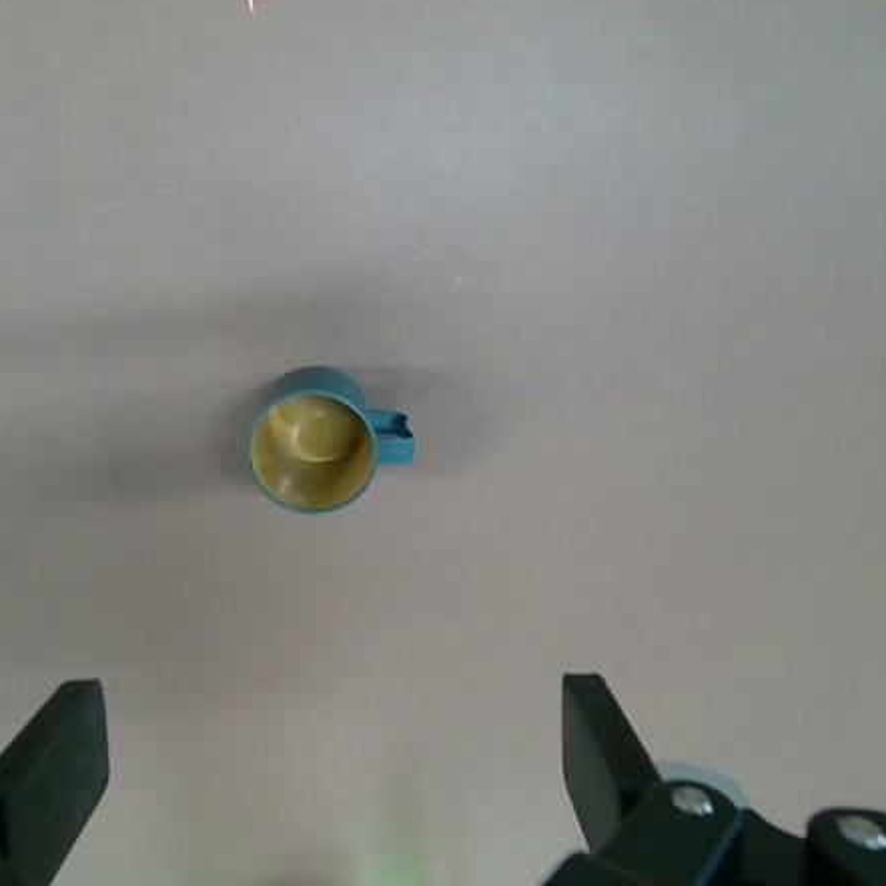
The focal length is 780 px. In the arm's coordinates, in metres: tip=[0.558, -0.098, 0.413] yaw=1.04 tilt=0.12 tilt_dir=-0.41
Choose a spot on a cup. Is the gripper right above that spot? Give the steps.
Cup: pixel (315, 439)
Where the gripper would land: (356, 359)
Gap right in the image ~ -0.031 m
Gap up in the image ~ -0.059 m
Image right, in the arm's axes = (cos(yaw), sin(yaw)) = (cos(1.04), sin(1.04)) = (0.506, 0.862)
Image up, in the arm's axes = (-sin(yaw), cos(yaw)) = (-0.862, 0.506)
Move = gap right * image right + gap up * image up = -0.031 * (0.506, 0.862) + (-0.059) * (-0.862, 0.506) = (0.035, -0.057) m
Target = tip + move = (0.558, -0.098) + (0.035, -0.057) = (0.593, -0.155) m
Distance to move = sqrt(0.035**2 + (-0.057)**2) = 0.067 m
Lined up (within 0.02 m)? 0.067 >= 0.02, so no
